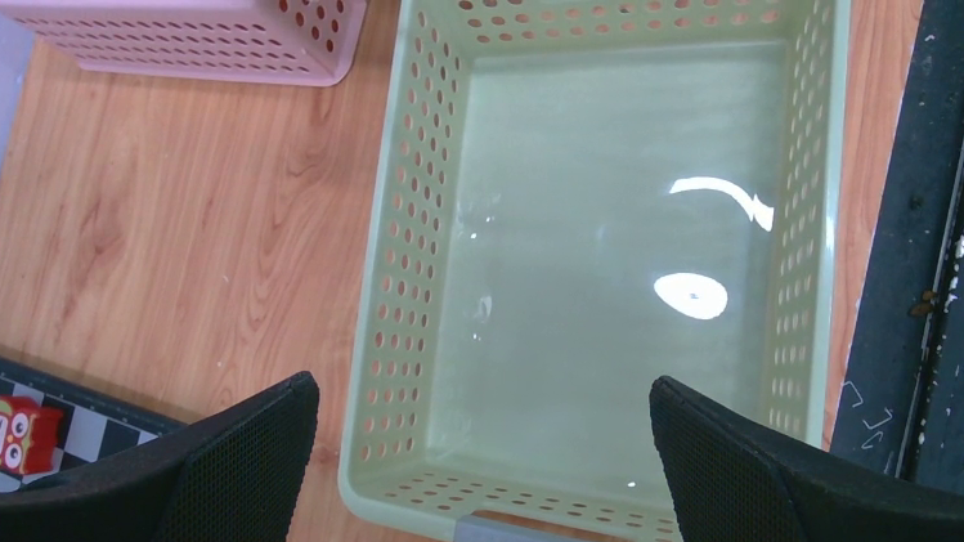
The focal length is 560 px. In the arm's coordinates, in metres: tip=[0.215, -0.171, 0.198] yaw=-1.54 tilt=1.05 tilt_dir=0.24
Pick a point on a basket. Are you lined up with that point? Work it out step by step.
Basket: pixel (601, 238)
Going straight down, the gripper lands at: (596, 390)
Gap right in the image ≈ 0.005 m
Gap up in the image ≈ 0.090 m
Image right, in the arm's axes = (cos(yaw), sin(yaw)) = (cos(-1.54), sin(-1.54)) = (0.031, -1.000)
Image up, in the arm's axes = (-sin(yaw), cos(yaw)) = (1.000, 0.031)
Move = gap right · image right + gap up · image up = 0.005 · (0.031, -1.000) + 0.090 · (1.000, 0.031) = (0.090, -0.002) m
New position = tip + move = (0.215, -0.171) + (0.090, -0.002) = (0.305, -0.173) m
Length of the move = √(0.090² + (-0.002)²) = 0.090 m
Lined up (within 0.02 m)? 0.090 ≥ 0.02, so no
